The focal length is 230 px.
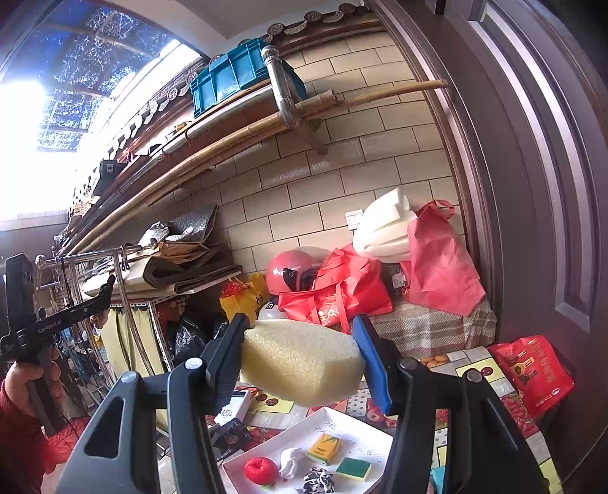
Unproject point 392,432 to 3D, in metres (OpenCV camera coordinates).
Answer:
(0.205, 0.393, 0.390)

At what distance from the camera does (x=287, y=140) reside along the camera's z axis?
1110 millimetres

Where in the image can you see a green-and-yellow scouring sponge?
(353,468)

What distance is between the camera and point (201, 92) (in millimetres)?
706

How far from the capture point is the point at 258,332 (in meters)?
0.103

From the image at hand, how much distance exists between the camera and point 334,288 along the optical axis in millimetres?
815

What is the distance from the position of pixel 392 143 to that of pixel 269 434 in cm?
121.3

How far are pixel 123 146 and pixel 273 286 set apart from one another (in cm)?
178.5

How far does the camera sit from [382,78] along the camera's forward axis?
89.7 centimetres

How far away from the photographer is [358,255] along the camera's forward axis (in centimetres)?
85.4

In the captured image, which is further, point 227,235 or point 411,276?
point 227,235

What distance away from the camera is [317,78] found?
100.4 cm

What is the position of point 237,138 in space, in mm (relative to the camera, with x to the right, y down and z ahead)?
(-225, -422, 731)

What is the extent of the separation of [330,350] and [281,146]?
1.211m

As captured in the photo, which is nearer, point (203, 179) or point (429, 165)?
point (429, 165)

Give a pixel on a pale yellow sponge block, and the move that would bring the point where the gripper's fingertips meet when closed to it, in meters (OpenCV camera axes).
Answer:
(300, 361), offset (-0.001, 0.005, -0.042)

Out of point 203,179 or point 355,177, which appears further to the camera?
point 203,179

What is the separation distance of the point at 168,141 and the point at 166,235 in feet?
1.500

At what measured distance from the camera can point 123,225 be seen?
66.12 inches
